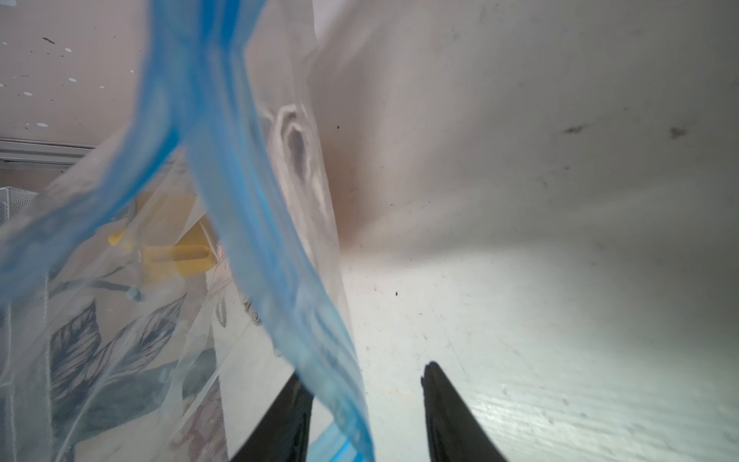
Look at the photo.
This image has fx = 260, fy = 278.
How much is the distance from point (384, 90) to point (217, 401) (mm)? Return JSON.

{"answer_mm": 801}

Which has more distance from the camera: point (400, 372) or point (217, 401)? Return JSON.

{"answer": "point (217, 401)"}

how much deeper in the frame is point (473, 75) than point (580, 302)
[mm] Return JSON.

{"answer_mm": 26}

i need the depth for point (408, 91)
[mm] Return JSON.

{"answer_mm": 166}

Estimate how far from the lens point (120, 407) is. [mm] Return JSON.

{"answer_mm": 553}

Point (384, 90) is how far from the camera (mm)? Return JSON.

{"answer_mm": 179}

